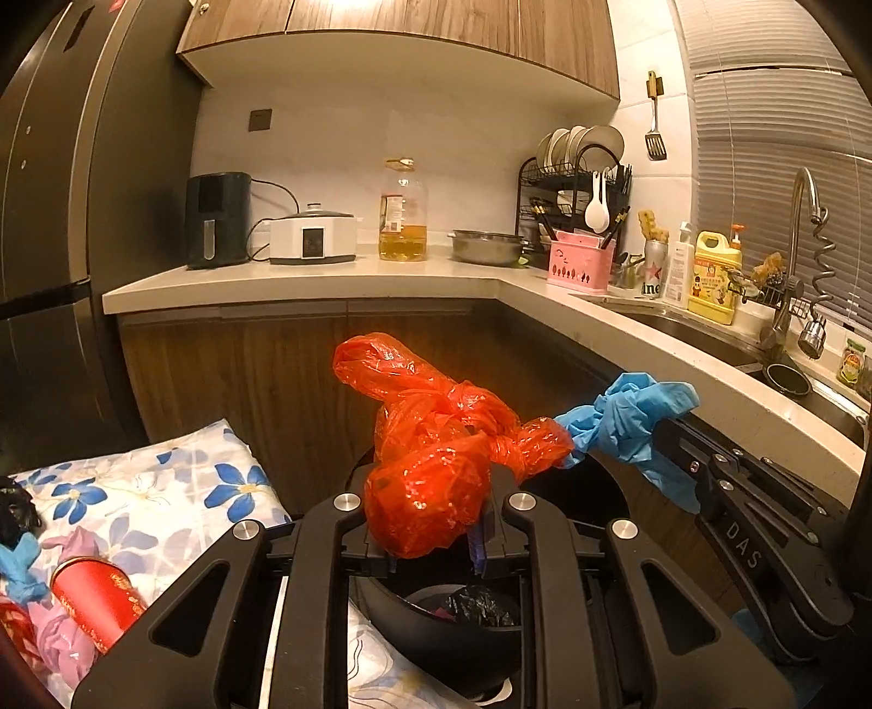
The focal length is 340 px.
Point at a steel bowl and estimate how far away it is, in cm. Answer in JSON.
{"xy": [487, 247], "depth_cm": 106.1}
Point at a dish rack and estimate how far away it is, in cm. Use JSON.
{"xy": [577, 180], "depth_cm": 88.8}
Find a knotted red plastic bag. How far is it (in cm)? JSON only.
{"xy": [430, 464], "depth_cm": 7.8}
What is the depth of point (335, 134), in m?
0.998
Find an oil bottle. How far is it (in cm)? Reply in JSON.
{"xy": [403, 213], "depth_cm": 96.9}
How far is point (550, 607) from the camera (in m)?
0.046
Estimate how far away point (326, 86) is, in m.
0.908
